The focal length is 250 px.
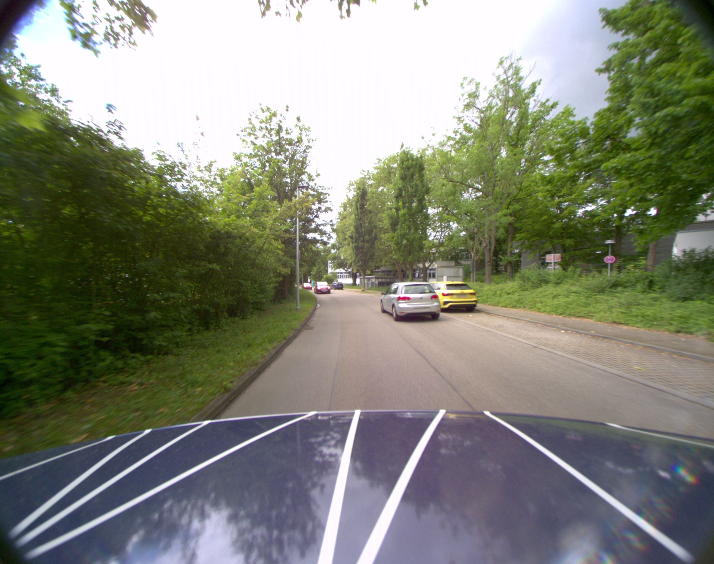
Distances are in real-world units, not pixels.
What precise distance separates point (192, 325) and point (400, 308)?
6231 mm

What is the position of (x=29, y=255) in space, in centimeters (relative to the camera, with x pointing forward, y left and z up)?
(339, 444, 39)

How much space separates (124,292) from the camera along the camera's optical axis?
5.20 m

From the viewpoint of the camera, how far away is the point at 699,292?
6873mm

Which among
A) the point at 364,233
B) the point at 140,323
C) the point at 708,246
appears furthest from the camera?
the point at 364,233

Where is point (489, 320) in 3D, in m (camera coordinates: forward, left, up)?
(9.42, -4.94, -1.36)

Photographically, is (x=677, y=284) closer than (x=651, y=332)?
No

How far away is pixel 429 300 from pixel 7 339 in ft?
27.8

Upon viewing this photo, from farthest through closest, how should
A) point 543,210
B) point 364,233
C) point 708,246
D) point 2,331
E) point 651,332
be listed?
point 364,233, point 543,210, point 708,246, point 651,332, point 2,331

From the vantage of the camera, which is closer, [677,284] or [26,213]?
[26,213]

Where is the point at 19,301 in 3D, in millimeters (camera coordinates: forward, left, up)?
(3341, 4519, -227)

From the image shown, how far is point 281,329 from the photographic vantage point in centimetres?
815

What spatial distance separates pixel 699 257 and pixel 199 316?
1731 centimetres

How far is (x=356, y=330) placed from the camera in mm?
8701

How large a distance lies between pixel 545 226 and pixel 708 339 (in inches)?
1079

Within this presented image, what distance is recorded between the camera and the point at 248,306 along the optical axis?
1007cm

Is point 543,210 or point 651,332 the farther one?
point 543,210

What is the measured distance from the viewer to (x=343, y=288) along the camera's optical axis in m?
49.1

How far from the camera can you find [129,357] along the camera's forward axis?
14.6 ft

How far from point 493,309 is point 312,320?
340 inches

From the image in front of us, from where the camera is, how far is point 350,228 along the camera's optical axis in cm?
3827

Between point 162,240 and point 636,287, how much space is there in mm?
13669

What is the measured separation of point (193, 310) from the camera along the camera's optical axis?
7.12 m
